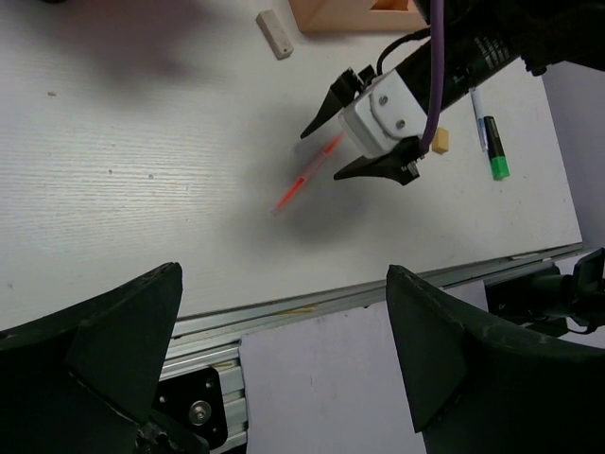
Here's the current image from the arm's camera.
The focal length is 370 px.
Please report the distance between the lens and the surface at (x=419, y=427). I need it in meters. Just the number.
0.110
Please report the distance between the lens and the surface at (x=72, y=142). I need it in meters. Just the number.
0.320
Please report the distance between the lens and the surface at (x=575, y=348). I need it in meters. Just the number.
0.066
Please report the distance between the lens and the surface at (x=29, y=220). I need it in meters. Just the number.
0.296
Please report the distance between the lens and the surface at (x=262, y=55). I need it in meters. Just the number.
0.429
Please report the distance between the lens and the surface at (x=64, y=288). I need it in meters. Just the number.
0.299
